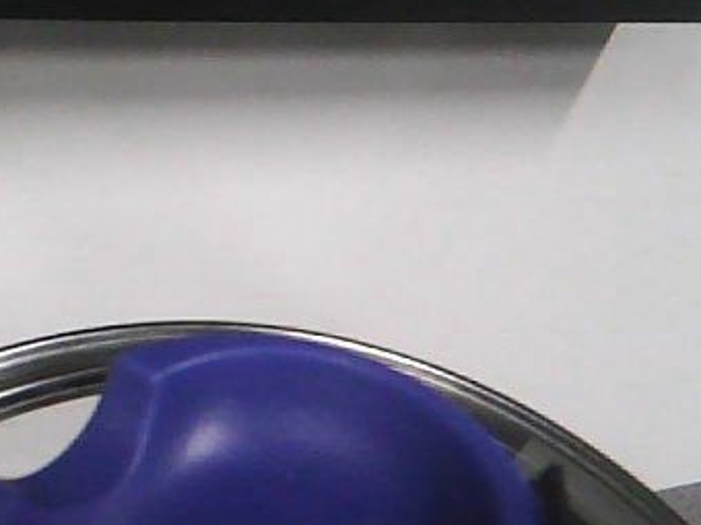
1. What's the camera's distance to the spot at column 543, row 266? A rough figure will do. Tell me briefly.
It's roughly 52 centimeters from the lens.
2. Between the spot at column 370, row 429 and the spot at column 182, row 206, what's closest to the camera? Tell me briefly.
That's the spot at column 370, row 429.
3. From where this photo was taken, how far away is the spot at column 524, row 243? A rough figure will do. Tell me briefly.
It's 51 centimeters away.
4. What distance is the spot at column 52, row 241 from the camera at? A rough figure will do. Tell me briefly.
Approximately 40 centimeters.
5. Looking at this photo, what's the depth of the spot at column 557, row 235? A rough figure will do. Tell me briefly.
Roughly 51 centimeters.
6. Depth of the spot at column 530, row 217 from the viewer? A rough figure will do. Tell me briefly.
Looks like 50 centimeters.
7. Tell me how far it is between the spot at column 182, row 206 and the spot at column 370, row 429. A rough figure will do. Tell me briefly.
That's roughly 31 centimeters.
